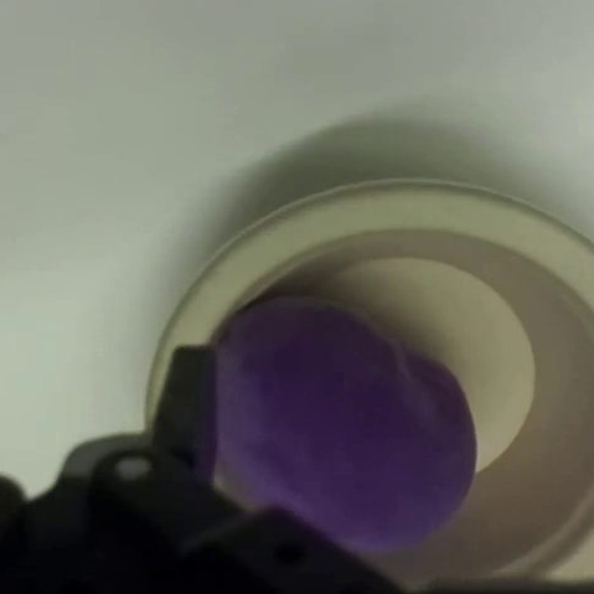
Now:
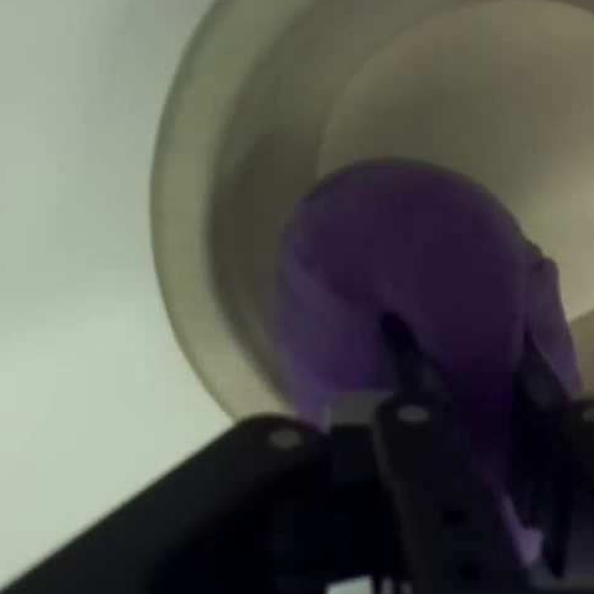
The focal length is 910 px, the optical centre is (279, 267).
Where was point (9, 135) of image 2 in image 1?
[58, 354]
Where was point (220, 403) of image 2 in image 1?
hidden
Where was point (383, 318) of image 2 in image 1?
moved
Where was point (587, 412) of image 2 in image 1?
on the gripper
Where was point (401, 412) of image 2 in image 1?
on the gripper
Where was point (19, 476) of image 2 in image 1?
out of view
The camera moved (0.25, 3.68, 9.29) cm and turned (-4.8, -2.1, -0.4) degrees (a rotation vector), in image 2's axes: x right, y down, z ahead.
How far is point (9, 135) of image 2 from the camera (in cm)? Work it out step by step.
In image 1: (58, 354)
Lens distortion: small
Corrected for the turn = (58, 354) rotated by (4.8, 2.1, 0.4) degrees = (94, 276)
Shift in y = 276 - 135 = 141 px
Pixels from centre = 276 - 267 = 9 px
Depth = (focal length * move down - pixels from centre * move ahead) / shift = (910 * 3.68 - 9 * 9.29) / 141 = (3348.8 - 83.61) / 141 = 3265.19 / 141 = 23.2 cm
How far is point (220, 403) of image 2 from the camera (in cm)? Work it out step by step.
In image 1: hidden, so can't triangulate
Estimated depth ≈ 20.4 cm
